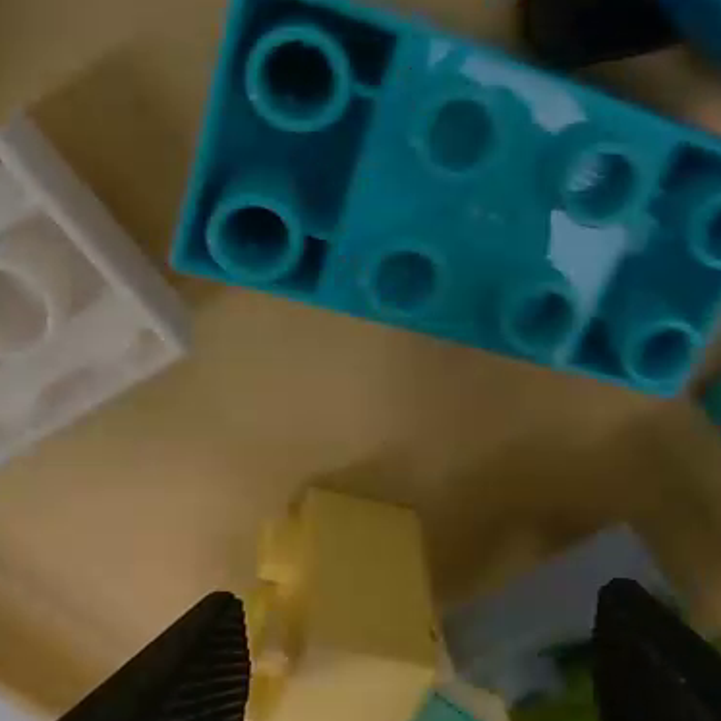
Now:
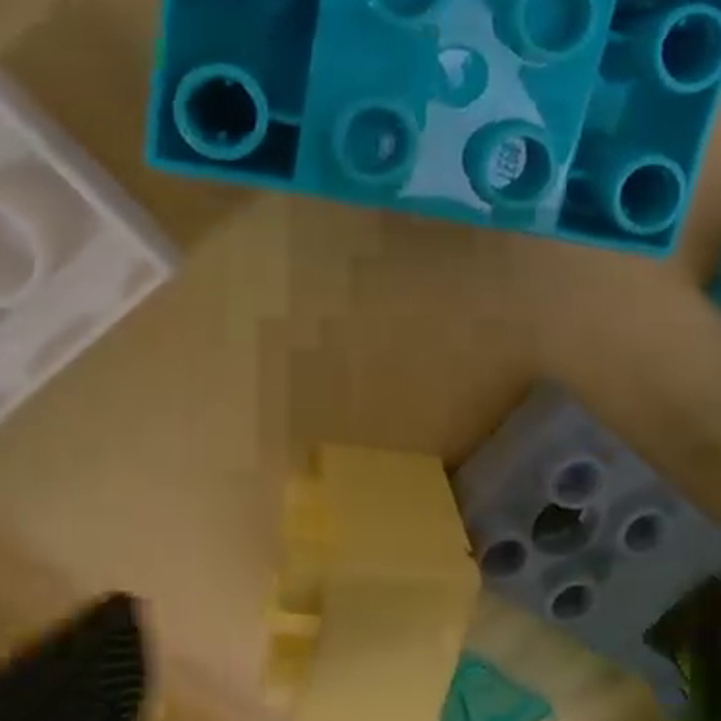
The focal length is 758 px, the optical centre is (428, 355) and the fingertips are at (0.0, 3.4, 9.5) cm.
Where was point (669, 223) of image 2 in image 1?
[676, 379]
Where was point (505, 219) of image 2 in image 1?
[521, 354]
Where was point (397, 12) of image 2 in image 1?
[443, 165]
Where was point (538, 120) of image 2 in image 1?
[567, 276]
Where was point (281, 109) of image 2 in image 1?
[313, 225]
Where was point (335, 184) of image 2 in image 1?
[359, 307]
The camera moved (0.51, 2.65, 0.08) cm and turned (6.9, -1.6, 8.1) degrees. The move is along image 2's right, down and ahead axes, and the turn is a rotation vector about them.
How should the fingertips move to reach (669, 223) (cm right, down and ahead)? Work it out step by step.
Match in image 1: (676, 379)
Lens distortion: small
Without the rotation = (676, 379) rotated by (-6.9, 1.6, -8.1) degrees = (709, 434)
Shift in y = 434 - 223 = 211 px
Pixels from centre = 434 - 355 = 79 px
Depth = (focal length * move down - pixels from centre * move ahead) / shift = (758 * 2.65 - 79 * 0.08) / 211 = (2008.7 - 6.32) / 211 = 2002.38 / 211 = 9.5 cm
Right of the camera = (x - centre x) * depth / focal length = (669 - 428) * 9.5 / 758 = 3.0 cm
Down from the camera = (y - centre y) * depth / focal length = (223 - 355) * 9.5 / 758 = -1.7 cm
Offset = (right, down, depth) - fingertips = (3.0, -1.7, 9.5) - (0.0, 3.4, 9.5) = (3.0, -5.1, 0.0) cm
Between the fingers? no
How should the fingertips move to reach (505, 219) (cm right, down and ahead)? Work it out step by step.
Match in image 1: (521, 354)
Lens distortion: small
Without the rotation = (521, 354) rotated by (-6.9, 1.6, -8.1) degrees = (549, 431)
Shift in y = 431 - 219 = 212 px
Pixels from centre = 431 - 355 = 76 px
Depth = (focal length * move down - pixels from centre * move ahead) / shift = (758 * 2.65 - 76 * 0.08) / 212 = (2008.7 - 6.08) / 212 = 2002.62 / 212 = 9.4 cm
Right of the camera = (x - centre x) * depth / focal length = (505 - 428) * 9.4 / 758 = 1.0 cm
Down from the camera = (y - centre y) * depth / focal length = (219 - 355) * 9.4 / 758 = -1.7 cm
Offset = (right, down, depth) - fingertips = (1.0, -1.7, 9.4) - (0.0, 3.4, 9.5) = (1.0, -5.1, -0.1) cm
Between the fingers? no
